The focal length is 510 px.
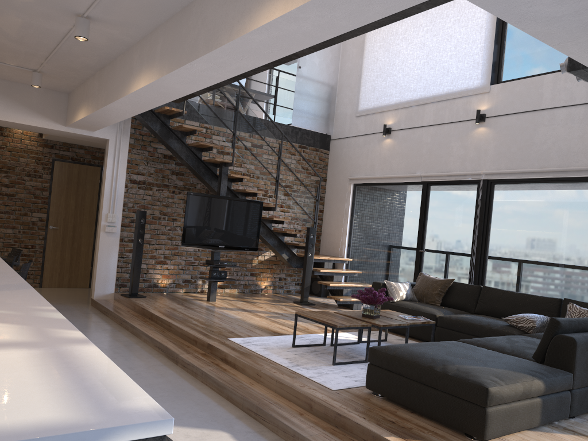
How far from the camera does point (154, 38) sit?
4.15m

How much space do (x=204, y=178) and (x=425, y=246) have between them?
3.41 metres

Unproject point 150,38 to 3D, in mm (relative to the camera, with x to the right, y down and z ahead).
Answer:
(-1191, -1581, 4232)

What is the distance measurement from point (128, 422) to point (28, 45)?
4923 millimetres

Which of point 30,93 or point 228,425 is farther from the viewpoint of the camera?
point 30,93

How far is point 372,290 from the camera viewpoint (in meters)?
5.03

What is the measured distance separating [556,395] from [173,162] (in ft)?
19.6

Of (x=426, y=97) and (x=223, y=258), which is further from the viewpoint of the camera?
(x=223, y=258)

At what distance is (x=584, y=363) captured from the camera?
11.8 feet

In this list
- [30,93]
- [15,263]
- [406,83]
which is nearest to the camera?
[15,263]

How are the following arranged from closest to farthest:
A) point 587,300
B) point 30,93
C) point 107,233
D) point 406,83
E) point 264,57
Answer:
1. point 264,57
2. point 587,300
3. point 30,93
4. point 107,233
5. point 406,83

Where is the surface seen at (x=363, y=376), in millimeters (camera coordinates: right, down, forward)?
(569, 1207, 4150)

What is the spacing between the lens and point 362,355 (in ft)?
16.0

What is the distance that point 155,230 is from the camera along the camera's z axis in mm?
7600

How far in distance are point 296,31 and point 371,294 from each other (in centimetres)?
292

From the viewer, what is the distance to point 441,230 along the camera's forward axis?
24.1 ft

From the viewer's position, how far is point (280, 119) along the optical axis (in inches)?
433

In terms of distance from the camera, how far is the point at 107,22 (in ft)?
13.5

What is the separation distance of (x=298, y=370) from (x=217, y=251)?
11.3ft

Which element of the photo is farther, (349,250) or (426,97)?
(349,250)

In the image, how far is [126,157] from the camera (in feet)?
23.9

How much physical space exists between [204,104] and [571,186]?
4.69 metres

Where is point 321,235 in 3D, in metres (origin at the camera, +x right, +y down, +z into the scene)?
(0.51, 0.14, 9.41)
